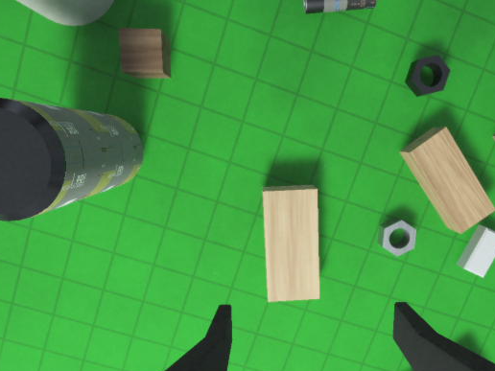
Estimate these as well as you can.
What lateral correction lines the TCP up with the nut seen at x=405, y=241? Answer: Right: 9.1 centimeters.
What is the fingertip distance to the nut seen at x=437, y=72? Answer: 22.0 centimeters.
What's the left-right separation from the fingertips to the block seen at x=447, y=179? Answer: Right: 11.5 centimeters.
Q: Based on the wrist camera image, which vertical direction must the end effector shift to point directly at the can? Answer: Up.
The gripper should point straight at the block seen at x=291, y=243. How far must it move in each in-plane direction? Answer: Left: 0.2 centimeters and up: 0.4 centimeters.
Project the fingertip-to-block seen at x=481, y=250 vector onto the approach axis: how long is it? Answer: 13.8 centimeters.
